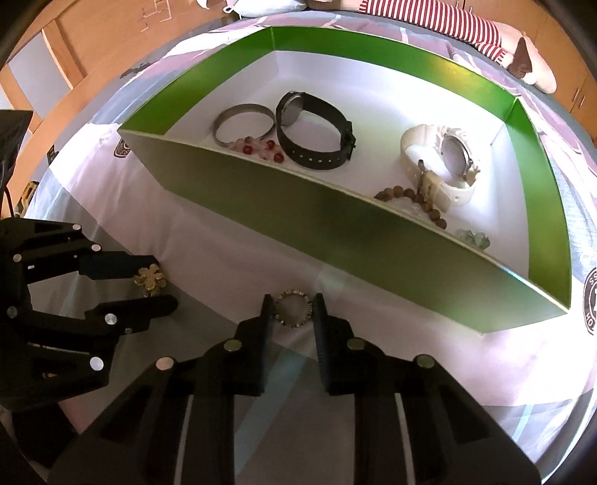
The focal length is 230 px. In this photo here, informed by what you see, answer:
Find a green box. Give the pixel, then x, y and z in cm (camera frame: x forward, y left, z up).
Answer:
(336, 239), at (9.9, -1.8, 0.2)

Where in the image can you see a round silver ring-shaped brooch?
[293, 309]

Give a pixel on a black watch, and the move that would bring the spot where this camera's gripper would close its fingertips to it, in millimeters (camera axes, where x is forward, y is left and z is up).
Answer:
[317, 131], offset (50, -18, 133)

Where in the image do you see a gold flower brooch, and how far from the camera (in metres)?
(150, 280), 0.129 metres

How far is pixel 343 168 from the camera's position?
161 mm

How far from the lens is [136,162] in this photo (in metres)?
0.193

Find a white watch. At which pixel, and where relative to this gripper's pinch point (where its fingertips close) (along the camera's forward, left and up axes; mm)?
[444, 164], offset (24, -123, 102)

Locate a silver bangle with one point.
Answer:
(243, 123)

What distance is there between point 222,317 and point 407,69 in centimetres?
26.5

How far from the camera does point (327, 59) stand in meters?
0.188

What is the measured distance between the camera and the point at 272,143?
0.173 meters

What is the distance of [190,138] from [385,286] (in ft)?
0.642

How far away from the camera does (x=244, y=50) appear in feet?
0.544

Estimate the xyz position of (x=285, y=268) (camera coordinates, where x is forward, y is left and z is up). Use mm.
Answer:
(135, 5, -14)

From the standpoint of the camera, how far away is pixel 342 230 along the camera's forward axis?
89mm

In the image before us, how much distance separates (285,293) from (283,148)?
10.6 centimetres

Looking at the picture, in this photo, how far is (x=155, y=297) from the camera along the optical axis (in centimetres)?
11.7

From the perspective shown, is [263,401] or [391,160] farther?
[391,160]

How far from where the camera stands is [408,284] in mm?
102

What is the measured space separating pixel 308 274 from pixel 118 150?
0.936 feet

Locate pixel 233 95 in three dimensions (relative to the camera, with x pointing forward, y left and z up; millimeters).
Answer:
(194, 63, 152)

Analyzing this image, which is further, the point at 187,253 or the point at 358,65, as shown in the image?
the point at 358,65
